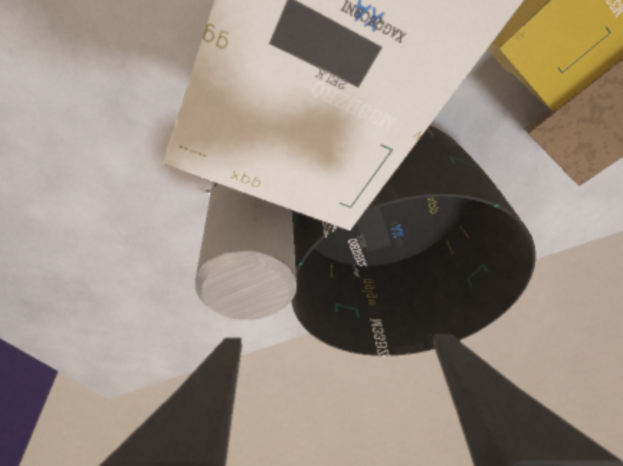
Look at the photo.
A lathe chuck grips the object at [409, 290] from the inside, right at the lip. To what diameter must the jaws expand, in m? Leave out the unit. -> 0.16
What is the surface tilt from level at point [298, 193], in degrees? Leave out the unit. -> 0
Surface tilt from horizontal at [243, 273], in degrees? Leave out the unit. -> 0
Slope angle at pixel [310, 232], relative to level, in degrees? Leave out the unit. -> 90
